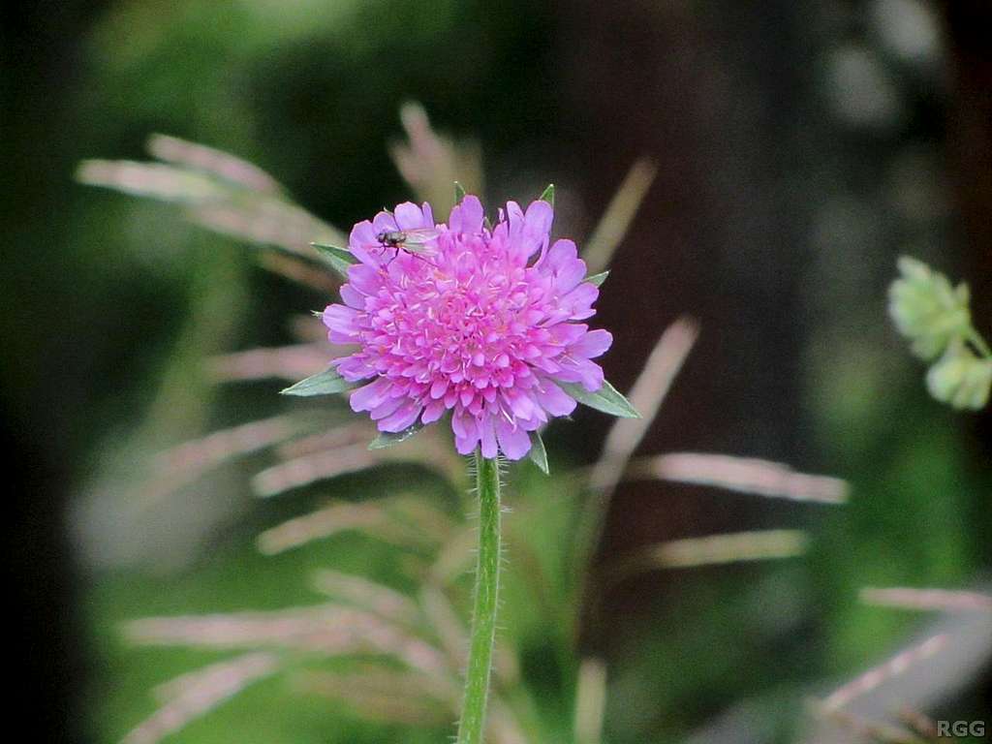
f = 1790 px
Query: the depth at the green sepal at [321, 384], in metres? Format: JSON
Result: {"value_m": 0.219}
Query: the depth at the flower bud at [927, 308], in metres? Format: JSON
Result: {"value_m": 0.251}
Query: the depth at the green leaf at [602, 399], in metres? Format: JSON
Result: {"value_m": 0.217}
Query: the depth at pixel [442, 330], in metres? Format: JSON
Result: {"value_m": 0.219}
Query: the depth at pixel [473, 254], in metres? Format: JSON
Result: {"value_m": 0.221}
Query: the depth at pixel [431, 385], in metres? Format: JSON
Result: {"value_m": 0.218}
